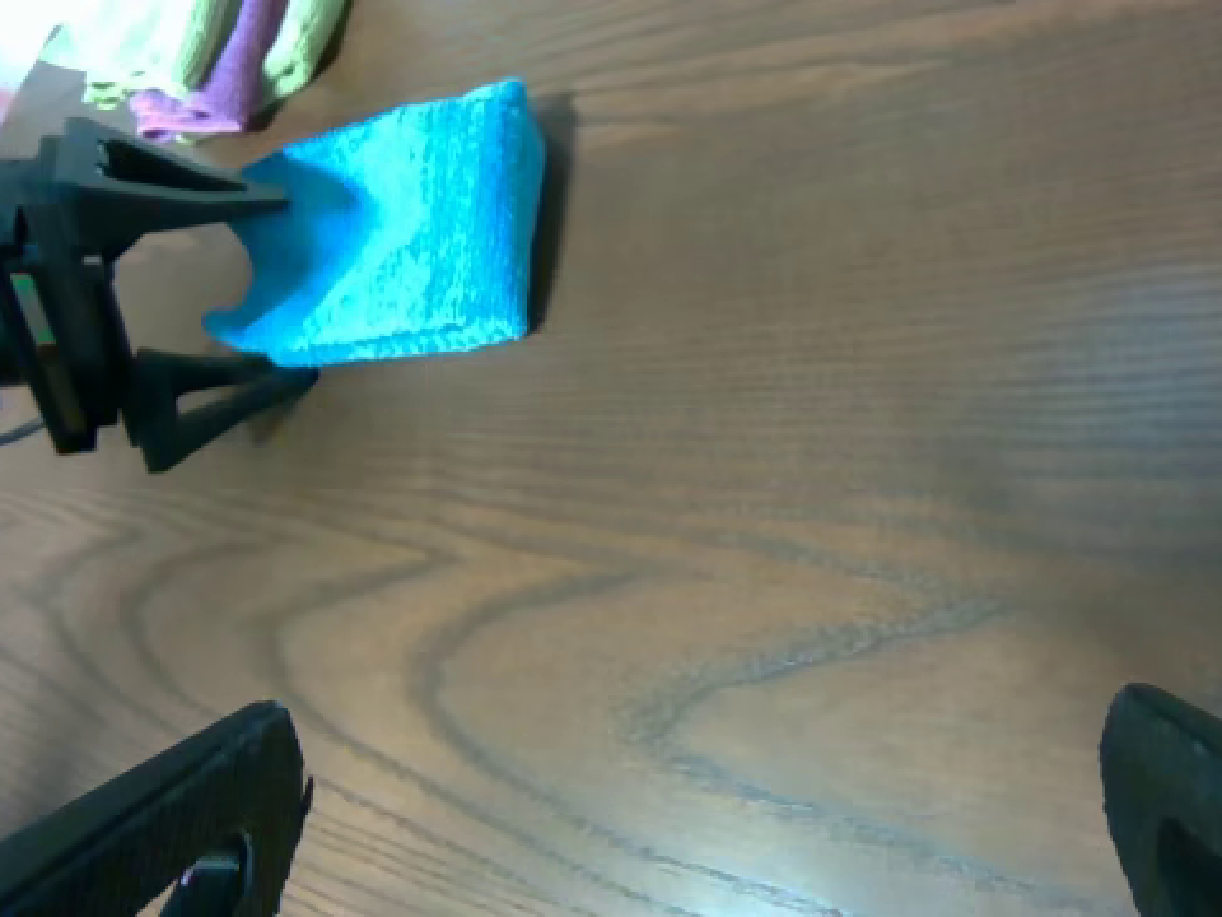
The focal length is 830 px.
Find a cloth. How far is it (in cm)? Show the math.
Pixel: (393, 253)
Endpoints: (362, 123), (387, 358)
Apparent span = sqrt((387 - 362)^2 + (358 - 123)^2) = 236 px
Physical span: about 9.9 cm
Depth = focal length * physical span / apparent span = 830 * 9.9 / 236 = 34.8 cm
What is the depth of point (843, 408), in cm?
24.6
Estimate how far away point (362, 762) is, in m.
0.290
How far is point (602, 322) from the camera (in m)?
0.308
